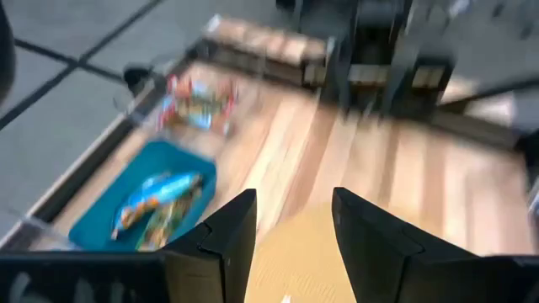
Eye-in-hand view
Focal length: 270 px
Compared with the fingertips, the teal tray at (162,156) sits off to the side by eight inches to the left.
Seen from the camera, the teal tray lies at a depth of eighteen inches.
